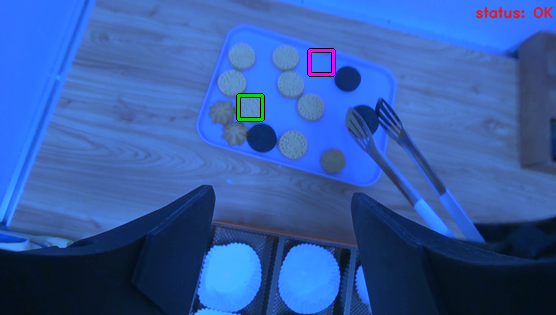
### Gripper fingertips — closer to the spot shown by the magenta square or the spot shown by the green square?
the spot shown by the green square

